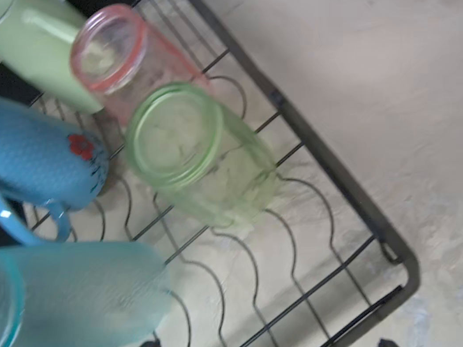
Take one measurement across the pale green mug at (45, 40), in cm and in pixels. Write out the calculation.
Physical span ≈ 7.9 cm
Opposite edges: (23, 79), (68, 3)
Span in the image = √((68 - 23)² + (79 - 3)²) = 88 px
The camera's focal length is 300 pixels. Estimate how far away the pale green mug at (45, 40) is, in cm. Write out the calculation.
Depth = focal length × physical span / span in the image = 300 × 7.9 / 88 = 26.9 cm
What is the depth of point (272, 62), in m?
0.304
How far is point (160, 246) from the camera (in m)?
0.287
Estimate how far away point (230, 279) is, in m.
0.258
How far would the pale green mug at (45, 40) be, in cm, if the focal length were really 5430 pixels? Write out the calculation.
Depth = focal length × physical span / span in the image = 5430 × 7.9 / 88 = 487.5 cm
